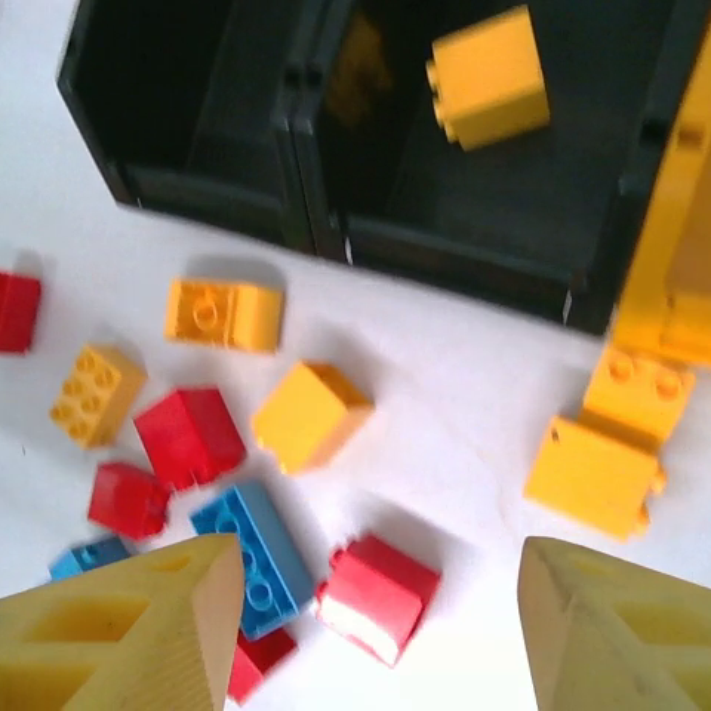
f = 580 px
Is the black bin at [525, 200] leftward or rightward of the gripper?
right
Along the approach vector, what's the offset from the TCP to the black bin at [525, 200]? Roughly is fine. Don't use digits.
eighteen centimetres
